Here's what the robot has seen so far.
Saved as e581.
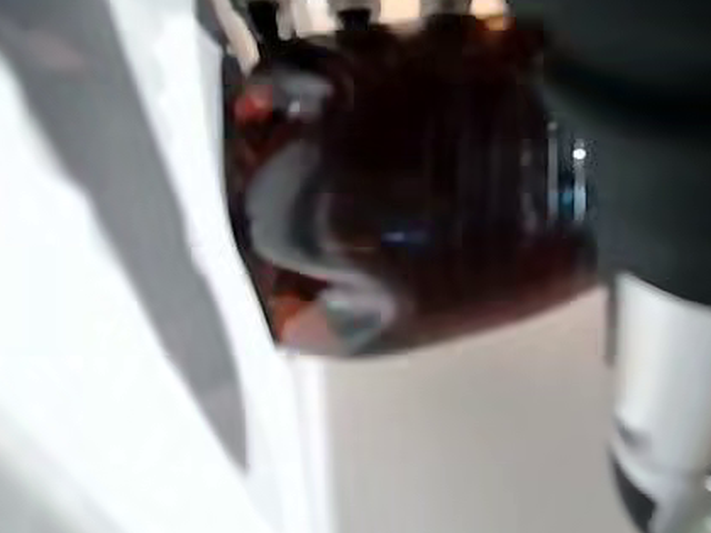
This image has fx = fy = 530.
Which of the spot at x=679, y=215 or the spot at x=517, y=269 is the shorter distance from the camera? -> spot at x=679, y=215
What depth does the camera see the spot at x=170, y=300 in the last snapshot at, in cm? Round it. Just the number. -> 12
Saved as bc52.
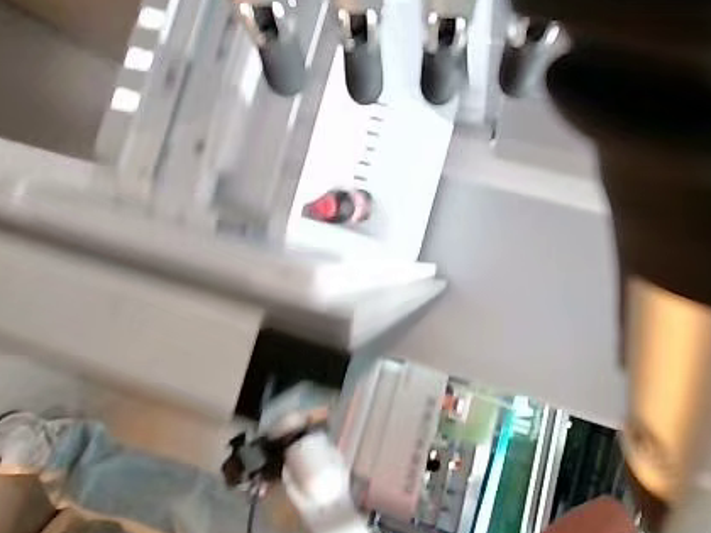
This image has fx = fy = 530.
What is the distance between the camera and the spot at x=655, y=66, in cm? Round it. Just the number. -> 6
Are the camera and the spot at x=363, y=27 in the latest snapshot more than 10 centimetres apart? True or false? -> true
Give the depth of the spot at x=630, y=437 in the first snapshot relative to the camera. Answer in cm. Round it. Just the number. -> 9
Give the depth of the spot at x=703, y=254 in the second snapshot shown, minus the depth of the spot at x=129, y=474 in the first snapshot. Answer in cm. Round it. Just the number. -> -4
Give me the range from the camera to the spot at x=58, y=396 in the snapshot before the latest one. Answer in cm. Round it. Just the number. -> 8
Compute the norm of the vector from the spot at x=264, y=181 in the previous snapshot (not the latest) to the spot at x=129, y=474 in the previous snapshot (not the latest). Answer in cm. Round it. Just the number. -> 9
